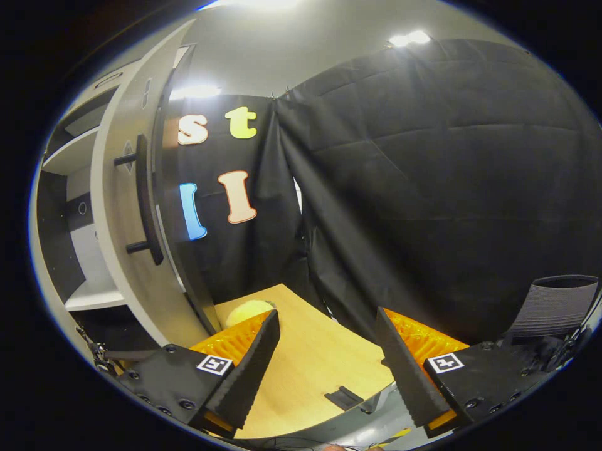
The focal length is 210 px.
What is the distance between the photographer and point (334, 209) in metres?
0.943

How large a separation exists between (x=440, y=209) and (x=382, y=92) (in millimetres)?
574

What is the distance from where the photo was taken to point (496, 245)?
411 millimetres

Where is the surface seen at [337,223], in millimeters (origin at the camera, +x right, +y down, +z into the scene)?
(170, -12, 935)

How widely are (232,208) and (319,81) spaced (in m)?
0.913

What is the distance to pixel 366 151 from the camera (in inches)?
28.35

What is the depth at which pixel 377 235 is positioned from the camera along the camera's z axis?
0.794m

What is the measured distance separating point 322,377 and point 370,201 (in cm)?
72.0

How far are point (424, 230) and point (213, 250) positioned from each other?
3.127 ft

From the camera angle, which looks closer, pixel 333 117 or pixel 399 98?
pixel 399 98

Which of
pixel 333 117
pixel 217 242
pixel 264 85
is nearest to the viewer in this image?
pixel 333 117

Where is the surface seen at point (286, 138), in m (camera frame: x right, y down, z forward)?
(-0.099, -0.595, 1.106)

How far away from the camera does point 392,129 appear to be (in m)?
0.611

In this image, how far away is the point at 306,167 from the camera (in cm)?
103.2

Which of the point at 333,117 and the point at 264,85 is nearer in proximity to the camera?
the point at 333,117

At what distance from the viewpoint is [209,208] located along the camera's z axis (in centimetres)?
94.1

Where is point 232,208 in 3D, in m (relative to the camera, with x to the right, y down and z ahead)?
(-0.359, -0.103, 1.011)

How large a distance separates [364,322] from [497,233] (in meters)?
0.768

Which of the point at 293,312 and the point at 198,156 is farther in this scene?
the point at 198,156

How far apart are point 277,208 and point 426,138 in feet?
2.792

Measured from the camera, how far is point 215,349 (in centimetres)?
8.3

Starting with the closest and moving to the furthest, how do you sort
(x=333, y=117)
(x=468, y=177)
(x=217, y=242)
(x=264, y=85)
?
(x=468, y=177) → (x=333, y=117) → (x=217, y=242) → (x=264, y=85)

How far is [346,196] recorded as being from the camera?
86.8 cm
